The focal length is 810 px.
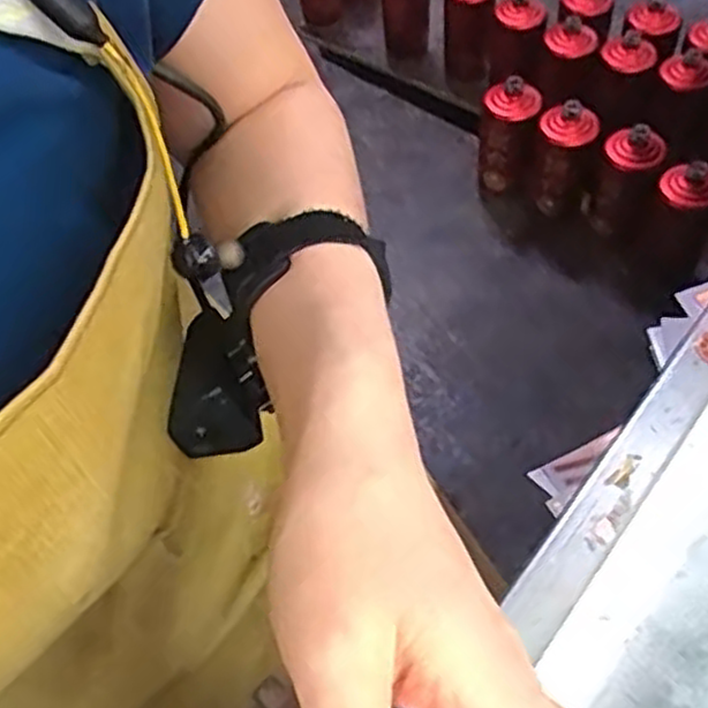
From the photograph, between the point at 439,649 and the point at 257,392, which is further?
the point at 257,392

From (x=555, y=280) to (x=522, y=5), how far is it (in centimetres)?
44.0

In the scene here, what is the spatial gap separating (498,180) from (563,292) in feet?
0.637

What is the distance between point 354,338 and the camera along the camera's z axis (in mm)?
250

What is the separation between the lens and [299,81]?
360mm

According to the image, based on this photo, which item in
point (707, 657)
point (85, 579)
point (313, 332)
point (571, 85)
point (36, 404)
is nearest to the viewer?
point (36, 404)

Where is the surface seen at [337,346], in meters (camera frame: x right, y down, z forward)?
(-0.005, -0.002, 0.246)

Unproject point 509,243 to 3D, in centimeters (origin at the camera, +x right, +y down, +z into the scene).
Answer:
(23.4, -16.6, 121.6)

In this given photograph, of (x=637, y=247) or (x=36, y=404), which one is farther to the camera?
(x=637, y=247)

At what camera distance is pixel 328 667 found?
0.593 feet

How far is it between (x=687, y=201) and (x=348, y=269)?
86.5 cm

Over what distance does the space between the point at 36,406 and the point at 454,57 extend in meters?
1.363

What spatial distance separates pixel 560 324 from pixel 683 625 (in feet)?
2.852

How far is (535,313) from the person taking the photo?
3.841 ft

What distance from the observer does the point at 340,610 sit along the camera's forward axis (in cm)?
18.5

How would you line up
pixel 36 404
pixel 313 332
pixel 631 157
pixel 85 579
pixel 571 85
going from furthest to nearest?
pixel 571 85 → pixel 631 157 → pixel 313 332 → pixel 85 579 → pixel 36 404

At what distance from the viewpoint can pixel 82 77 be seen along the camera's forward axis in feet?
0.721

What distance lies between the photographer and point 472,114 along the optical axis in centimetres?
140.1

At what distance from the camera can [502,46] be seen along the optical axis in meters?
1.305

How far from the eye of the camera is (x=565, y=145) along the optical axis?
3.626ft

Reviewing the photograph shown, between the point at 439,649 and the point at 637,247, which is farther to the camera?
the point at 637,247

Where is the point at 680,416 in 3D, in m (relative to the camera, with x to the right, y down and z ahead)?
(0.142, 0.027, 0.350)
